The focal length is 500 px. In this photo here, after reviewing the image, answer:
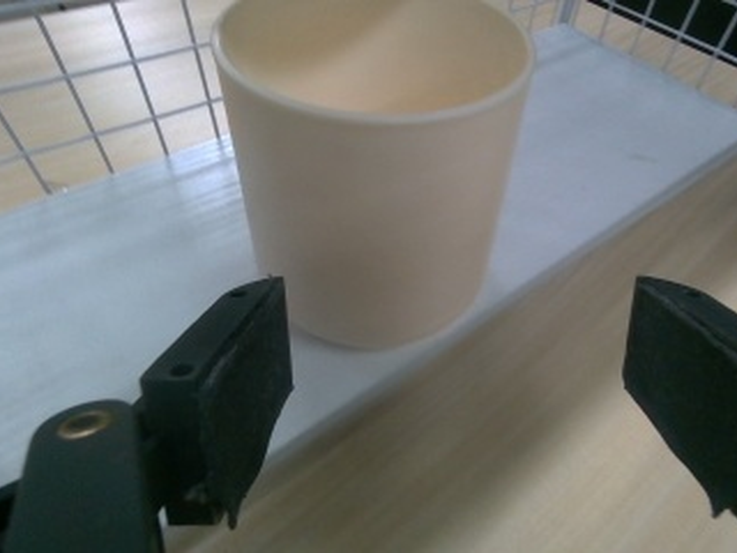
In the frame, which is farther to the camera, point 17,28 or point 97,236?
point 17,28

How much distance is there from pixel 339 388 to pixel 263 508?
4.2 cm

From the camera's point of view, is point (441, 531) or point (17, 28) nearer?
point (441, 531)

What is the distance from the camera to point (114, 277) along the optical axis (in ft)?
0.631

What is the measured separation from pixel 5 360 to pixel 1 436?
0.027 meters

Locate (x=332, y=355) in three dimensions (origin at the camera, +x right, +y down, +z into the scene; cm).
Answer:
(-1.2, 2.7, 17.1)

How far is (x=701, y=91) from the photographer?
0.956ft

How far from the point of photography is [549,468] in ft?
0.524

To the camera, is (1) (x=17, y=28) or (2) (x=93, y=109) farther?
(1) (x=17, y=28)

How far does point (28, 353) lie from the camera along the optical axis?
172mm

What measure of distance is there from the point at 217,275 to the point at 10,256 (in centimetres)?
7.9

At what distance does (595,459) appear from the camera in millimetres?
161

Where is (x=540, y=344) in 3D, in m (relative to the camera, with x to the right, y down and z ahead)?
(0.067, 0.027, 0.191)

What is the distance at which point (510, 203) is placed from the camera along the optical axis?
220 millimetres

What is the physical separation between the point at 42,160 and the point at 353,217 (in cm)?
20.5

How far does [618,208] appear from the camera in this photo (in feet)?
0.722

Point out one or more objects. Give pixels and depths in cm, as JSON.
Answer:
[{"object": "cup", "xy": [376, 173], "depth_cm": 11.8}]

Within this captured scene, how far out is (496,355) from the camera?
187 mm
